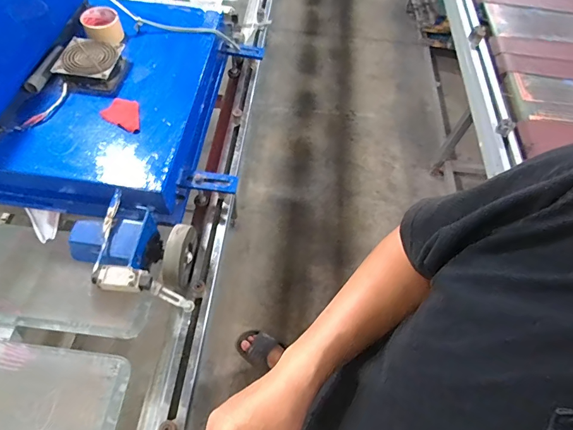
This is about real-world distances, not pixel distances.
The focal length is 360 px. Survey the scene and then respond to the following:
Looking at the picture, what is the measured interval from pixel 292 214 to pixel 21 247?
1196 mm

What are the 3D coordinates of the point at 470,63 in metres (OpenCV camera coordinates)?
(0.599, -0.495, 1.206)

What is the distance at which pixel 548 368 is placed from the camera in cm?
18.6

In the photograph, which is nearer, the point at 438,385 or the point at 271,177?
the point at 438,385

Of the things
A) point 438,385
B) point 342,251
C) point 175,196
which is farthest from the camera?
point 342,251

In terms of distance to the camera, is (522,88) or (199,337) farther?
(522,88)

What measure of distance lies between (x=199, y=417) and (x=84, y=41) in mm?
1266

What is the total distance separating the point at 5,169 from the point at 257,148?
1528 millimetres

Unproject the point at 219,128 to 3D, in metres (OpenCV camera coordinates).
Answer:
(-0.177, -0.226, 0.931)

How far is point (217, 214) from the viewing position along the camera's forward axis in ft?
2.558

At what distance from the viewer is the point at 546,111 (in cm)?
110.5

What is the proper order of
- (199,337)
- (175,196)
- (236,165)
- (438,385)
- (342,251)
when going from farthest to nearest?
(342,251)
(236,165)
(175,196)
(199,337)
(438,385)

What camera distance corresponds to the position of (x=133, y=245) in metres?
0.632

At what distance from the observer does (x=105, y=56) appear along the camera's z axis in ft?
2.564

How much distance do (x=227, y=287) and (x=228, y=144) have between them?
86.3cm

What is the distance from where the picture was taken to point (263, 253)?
1657 mm

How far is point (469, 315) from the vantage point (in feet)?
0.767

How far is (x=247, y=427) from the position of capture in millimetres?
313

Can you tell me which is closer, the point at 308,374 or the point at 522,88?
the point at 308,374

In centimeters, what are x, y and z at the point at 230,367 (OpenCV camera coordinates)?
(-22.7, 61.1, 143.3)

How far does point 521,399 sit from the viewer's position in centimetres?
19.4

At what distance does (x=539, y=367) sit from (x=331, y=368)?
0.199 metres

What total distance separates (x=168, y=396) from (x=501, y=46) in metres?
1.432
